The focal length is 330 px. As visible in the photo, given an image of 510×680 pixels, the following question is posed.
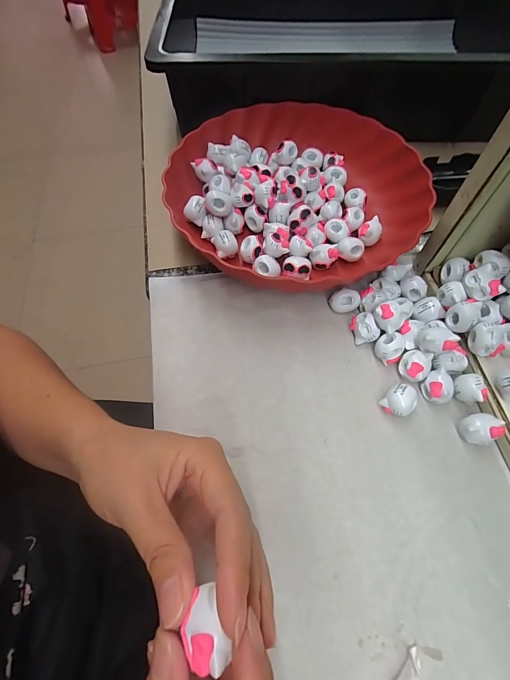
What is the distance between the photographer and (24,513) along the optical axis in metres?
0.227

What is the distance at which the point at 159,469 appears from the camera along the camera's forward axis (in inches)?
6.26

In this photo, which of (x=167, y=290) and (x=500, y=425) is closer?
(x=500, y=425)

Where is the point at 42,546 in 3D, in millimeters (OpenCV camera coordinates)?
(-150, 146, 231)

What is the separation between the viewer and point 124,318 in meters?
1.937

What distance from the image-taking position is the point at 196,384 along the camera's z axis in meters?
0.266

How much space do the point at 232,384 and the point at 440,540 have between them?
177 mm

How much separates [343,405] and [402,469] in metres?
0.059

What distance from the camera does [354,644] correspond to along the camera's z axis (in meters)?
0.190

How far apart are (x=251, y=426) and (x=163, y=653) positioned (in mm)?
146

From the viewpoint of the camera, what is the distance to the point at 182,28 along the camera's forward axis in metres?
0.516

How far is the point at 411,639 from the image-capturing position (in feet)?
0.629

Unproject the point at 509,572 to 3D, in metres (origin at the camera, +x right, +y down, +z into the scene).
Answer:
(0.160, 0.146, 0.205)

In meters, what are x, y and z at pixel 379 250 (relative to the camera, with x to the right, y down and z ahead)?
(0.117, -0.085, 0.309)

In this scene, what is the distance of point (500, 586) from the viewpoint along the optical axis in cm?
20.2

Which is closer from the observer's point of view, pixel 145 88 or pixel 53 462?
pixel 53 462

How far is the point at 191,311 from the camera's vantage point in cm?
29.6

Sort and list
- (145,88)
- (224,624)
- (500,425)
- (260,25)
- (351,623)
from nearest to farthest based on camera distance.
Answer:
(224,624) → (351,623) → (500,425) → (145,88) → (260,25)

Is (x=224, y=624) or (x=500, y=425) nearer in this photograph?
(x=224, y=624)

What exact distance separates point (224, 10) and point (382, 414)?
61.1cm

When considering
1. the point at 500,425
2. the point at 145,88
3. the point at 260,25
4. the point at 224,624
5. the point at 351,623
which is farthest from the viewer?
the point at 260,25

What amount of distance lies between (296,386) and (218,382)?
2.51 inches

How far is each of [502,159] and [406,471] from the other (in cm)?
21.4
